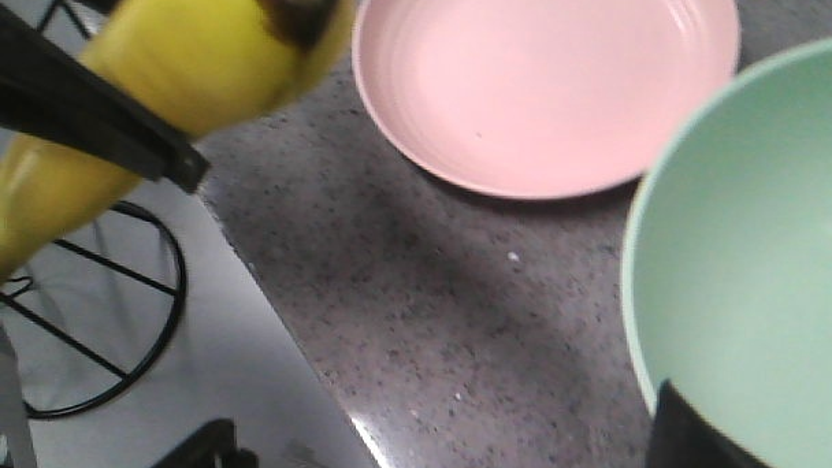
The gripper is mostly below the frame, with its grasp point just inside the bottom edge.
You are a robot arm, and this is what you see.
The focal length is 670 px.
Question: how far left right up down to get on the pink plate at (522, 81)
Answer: 4.3 centimeters to the right and 4.2 centimeters up.

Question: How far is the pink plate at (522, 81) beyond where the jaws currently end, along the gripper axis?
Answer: 28.5 centimeters more.

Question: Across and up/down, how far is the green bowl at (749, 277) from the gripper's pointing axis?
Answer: You'd move 12.6 centimeters to the right and 2.7 centimeters down.

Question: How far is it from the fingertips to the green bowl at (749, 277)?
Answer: 21.0 centimeters.

